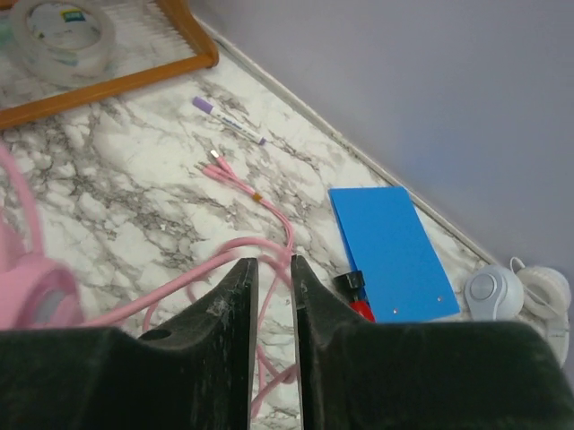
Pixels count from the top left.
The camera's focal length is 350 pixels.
Would the tape roll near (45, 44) appear on the right or left if this photo were shown unmirrored?
(a) left
(b) right
Answer: a
Should a person facing the camera turn left to look at the tape roll?
(a) yes
(b) no
Answer: b
